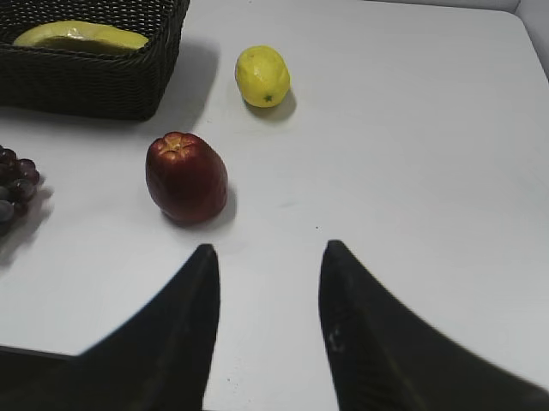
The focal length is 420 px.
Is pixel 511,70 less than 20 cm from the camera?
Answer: No
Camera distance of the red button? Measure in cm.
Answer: I don't see a red button.
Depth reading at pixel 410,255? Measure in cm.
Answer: Roughly 32.8 cm
